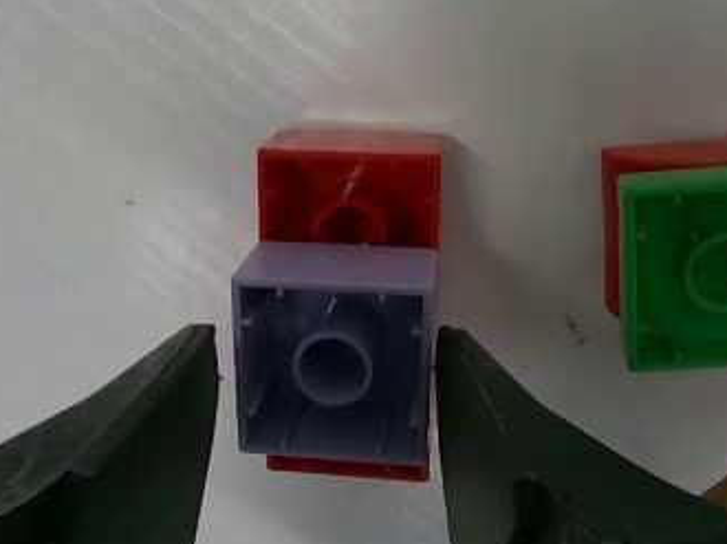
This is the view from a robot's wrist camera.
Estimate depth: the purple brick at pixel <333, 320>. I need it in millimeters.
137
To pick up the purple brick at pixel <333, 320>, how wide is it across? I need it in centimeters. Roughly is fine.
3
